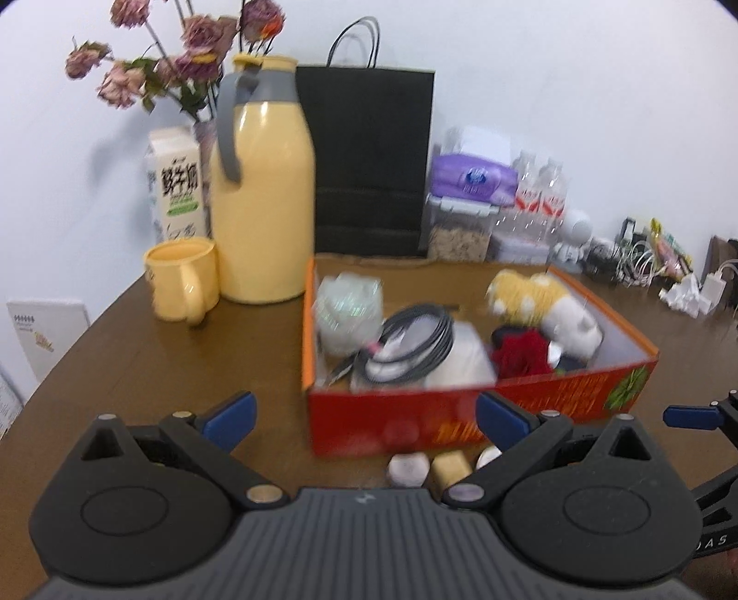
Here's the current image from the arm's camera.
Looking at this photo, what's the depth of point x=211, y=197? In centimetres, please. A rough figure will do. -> Estimated at 38 centimetres.
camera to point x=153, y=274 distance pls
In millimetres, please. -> 346 millimetres.
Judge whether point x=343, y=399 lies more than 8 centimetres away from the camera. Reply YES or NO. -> YES
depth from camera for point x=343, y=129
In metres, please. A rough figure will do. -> It's about 0.47 metres away.
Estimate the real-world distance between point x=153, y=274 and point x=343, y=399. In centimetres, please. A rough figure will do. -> Around 29 centimetres.
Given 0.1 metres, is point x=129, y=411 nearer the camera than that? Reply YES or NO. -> NO
